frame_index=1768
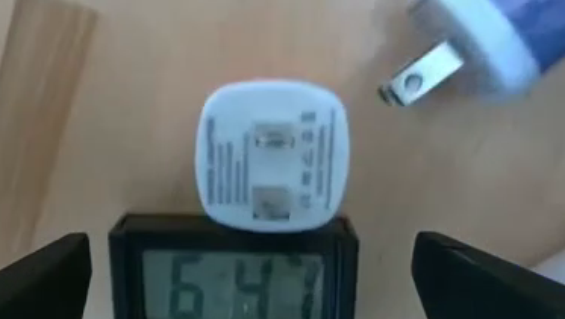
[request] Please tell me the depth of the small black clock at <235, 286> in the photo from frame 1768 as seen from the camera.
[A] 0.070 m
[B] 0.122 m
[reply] B
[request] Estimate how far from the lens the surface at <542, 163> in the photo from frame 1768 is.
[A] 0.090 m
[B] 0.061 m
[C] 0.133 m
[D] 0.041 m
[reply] C
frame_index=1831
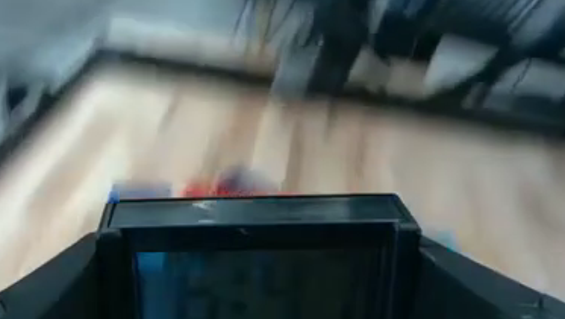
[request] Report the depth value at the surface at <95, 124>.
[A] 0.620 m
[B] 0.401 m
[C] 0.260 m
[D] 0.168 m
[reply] A
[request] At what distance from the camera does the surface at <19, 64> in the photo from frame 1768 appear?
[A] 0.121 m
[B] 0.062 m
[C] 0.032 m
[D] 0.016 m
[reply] A
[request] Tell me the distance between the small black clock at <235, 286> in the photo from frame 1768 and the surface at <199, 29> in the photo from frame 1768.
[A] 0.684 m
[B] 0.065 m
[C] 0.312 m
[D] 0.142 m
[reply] B
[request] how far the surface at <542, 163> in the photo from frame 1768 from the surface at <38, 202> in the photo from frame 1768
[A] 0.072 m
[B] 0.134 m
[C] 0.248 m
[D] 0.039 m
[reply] B
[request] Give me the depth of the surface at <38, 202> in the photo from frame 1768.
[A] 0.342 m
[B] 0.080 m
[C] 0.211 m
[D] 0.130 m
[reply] D
